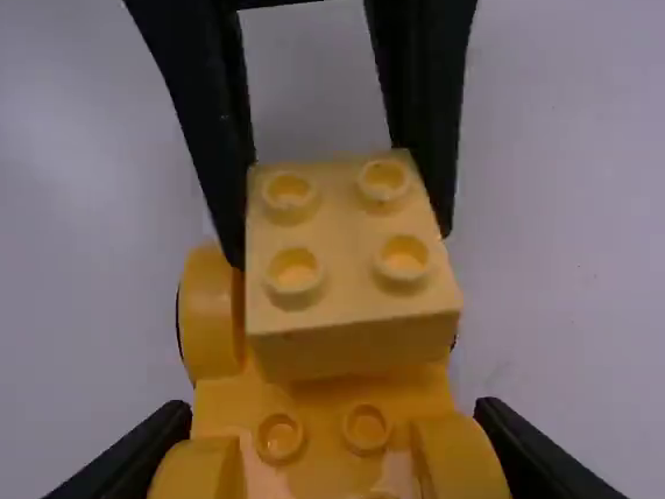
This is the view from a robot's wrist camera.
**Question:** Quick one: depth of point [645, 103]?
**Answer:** 7.1 in

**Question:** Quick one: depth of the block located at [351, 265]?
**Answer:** 2.8 in

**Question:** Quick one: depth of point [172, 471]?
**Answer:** 2.8 in

